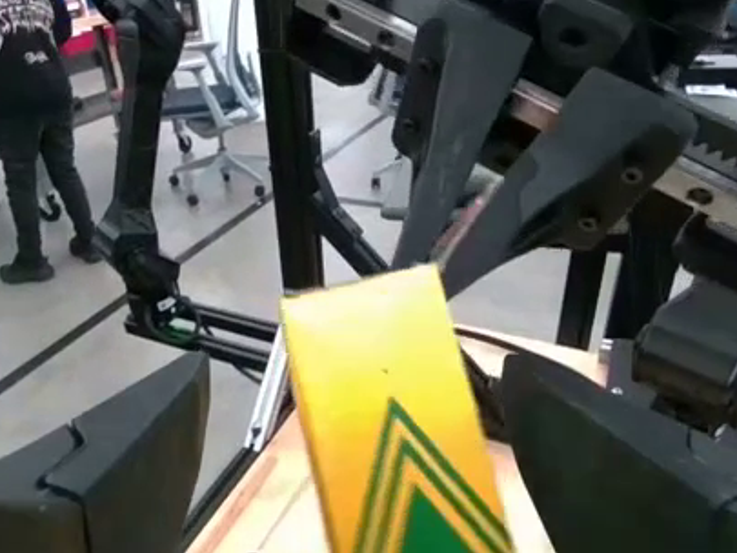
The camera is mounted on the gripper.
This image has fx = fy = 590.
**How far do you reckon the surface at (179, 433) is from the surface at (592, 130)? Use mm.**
122 millimetres

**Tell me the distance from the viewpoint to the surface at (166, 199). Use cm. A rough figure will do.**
345 centimetres

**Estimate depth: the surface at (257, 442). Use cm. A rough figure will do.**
60 centimetres

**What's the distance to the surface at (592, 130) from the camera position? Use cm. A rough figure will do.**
15 centimetres

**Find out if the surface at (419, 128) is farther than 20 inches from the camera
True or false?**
False

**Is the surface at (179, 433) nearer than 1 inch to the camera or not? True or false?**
False

